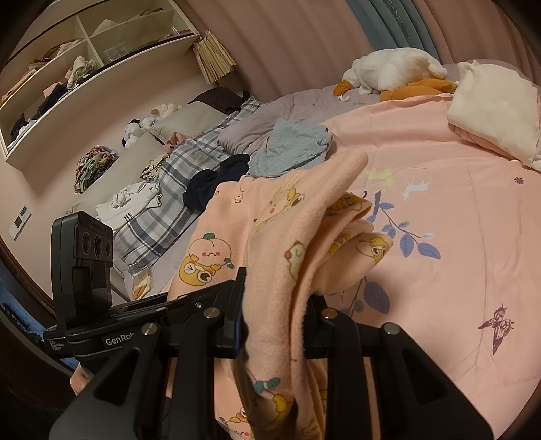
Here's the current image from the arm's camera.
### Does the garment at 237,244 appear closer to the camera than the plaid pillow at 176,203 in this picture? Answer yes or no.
yes

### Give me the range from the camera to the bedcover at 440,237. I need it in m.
0.233 m

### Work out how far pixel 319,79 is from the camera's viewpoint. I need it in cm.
105.3 cm

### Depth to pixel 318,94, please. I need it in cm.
101.7 cm

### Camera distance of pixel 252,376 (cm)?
6.7 cm

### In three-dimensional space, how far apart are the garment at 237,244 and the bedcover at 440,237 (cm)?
28.0 cm

